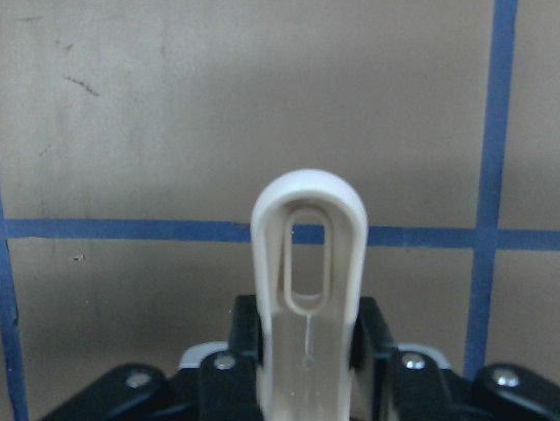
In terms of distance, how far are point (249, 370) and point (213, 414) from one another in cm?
1.7

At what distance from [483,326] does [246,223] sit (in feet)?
0.39

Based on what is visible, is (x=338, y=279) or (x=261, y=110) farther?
(x=261, y=110)

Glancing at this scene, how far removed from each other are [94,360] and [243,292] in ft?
0.28

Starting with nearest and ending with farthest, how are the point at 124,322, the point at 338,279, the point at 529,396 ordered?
the point at 529,396 < the point at 338,279 < the point at 124,322

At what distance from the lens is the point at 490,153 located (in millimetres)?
210

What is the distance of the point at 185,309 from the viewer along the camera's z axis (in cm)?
22.9

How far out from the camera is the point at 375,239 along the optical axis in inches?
8.59

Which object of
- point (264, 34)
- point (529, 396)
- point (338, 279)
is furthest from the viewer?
point (264, 34)

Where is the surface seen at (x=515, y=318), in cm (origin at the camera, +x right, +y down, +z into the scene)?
(10.8, 5.0, 22.0)

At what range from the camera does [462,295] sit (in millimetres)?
220

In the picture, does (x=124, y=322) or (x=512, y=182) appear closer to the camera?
(x=512, y=182)

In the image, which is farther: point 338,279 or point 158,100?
point 158,100

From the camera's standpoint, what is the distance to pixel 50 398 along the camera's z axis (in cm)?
24.2

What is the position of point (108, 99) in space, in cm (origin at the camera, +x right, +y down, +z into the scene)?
(-7.9, -5.1, 21.7)

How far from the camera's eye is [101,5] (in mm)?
212

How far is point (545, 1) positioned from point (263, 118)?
128 mm

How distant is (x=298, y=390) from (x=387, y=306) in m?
0.08

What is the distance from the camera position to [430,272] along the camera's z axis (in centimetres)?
21.9

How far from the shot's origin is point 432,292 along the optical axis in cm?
22.0

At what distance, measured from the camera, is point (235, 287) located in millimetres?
226

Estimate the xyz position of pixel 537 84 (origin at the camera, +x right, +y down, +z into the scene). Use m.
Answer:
(0.110, -0.054, 0.205)

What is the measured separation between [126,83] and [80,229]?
0.241 feet
